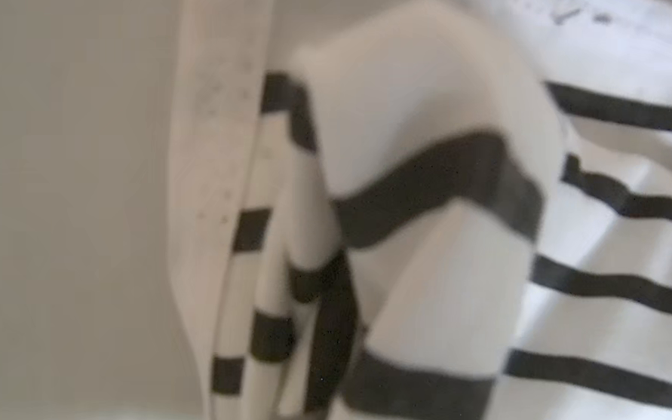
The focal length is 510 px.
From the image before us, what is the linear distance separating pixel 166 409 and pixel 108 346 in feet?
0.06

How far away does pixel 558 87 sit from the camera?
10.8 centimetres

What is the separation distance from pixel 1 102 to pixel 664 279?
13.5cm

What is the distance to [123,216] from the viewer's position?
8.8cm

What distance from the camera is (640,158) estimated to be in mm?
114

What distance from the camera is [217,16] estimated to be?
85mm

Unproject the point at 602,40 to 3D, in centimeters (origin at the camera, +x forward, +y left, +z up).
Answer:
(10.9, -5.4, 3.1)

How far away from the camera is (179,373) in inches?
3.78

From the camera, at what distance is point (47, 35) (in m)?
0.08

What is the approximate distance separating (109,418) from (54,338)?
0.060 feet

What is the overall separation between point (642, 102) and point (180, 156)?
9.9 centimetres

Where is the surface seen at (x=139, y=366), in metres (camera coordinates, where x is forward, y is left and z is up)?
(0.093, 0.037, -0.028)

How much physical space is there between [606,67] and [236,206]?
0.268 feet

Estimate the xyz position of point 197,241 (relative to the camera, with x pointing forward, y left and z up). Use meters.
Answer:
(0.086, 0.024, -0.006)

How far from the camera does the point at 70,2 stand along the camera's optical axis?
81mm

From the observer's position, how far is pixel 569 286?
0.350 ft

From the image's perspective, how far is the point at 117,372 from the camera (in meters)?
0.09

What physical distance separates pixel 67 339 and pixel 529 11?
4.00 inches
